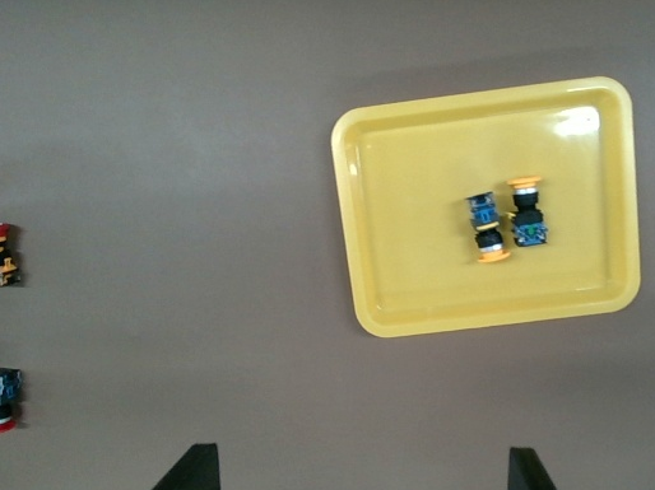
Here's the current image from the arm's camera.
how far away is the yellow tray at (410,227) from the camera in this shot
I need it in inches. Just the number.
23.4

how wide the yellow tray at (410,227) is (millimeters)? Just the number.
337

